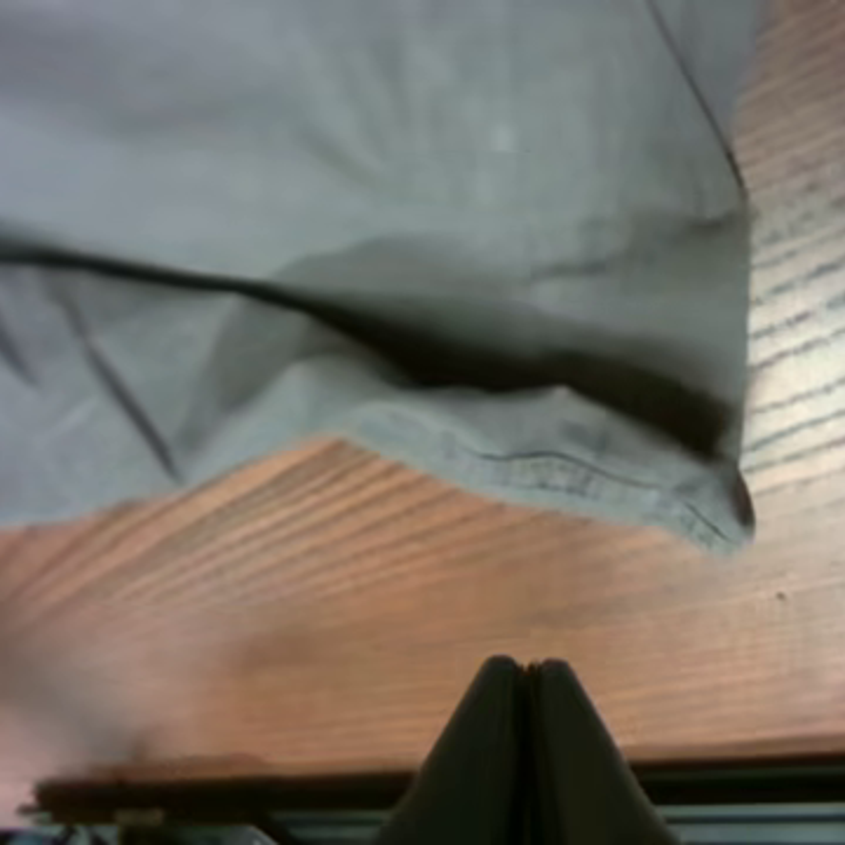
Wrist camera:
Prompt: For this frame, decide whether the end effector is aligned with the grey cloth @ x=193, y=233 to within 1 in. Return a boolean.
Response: false

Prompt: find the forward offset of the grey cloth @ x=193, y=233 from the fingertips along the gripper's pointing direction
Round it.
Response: approx. 11 cm

